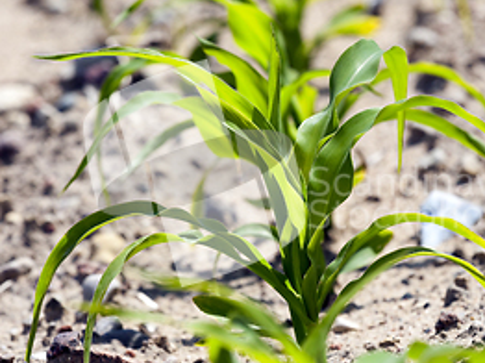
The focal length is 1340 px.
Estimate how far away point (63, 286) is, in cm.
89.7
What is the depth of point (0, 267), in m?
0.914
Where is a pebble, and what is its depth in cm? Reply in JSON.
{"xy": [447, 212], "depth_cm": 91.4}
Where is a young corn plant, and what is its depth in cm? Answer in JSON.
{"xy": [289, 180], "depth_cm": 71.4}
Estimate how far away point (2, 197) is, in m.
0.986
